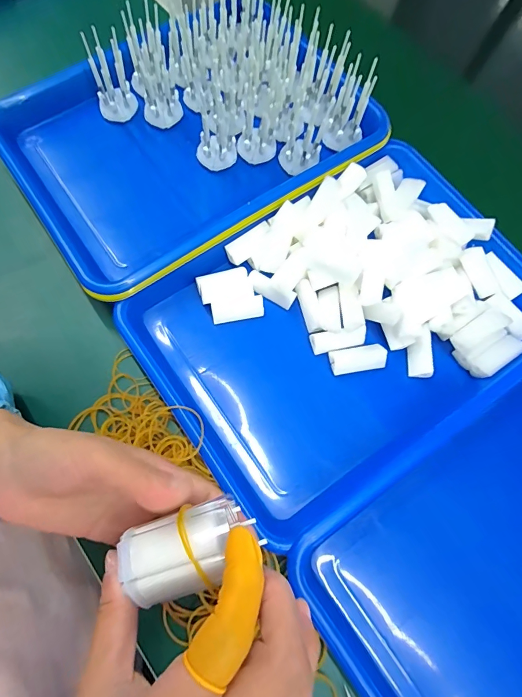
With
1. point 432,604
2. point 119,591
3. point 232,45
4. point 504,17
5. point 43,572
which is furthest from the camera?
point 504,17

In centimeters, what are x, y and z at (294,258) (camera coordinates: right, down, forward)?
(2.7, -8.0, 34.8)

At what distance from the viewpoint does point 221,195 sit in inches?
15.23

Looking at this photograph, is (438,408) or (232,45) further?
(232,45)

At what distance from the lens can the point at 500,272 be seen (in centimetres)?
37.3

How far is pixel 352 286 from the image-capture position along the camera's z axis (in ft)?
1.09

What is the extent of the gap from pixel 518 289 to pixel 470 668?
306 mm

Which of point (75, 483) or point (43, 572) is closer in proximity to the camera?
point (75, 483)

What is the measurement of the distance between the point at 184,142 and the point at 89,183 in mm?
107

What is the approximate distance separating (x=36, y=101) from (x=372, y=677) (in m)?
0.57

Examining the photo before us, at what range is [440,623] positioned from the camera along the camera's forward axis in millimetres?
302

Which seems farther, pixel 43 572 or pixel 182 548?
pixel 43 572

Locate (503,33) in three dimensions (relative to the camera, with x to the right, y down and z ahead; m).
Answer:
(0.621, -0.819, 1.098)

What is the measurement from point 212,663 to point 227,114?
0.43 metres

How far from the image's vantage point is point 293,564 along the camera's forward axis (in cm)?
26.7

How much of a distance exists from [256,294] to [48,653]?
0.29m

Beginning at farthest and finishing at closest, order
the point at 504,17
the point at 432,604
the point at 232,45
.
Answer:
the point at 504,17, the point at 232,45, the point at 432,604

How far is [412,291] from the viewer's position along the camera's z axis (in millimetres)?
349

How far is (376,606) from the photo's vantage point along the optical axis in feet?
0.96

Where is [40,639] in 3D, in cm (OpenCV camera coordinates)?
(-13.6, 17.8, 21.5)

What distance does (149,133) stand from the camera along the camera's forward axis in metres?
0.40

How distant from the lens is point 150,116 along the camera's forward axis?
15.36 inches

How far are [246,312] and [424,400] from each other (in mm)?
172
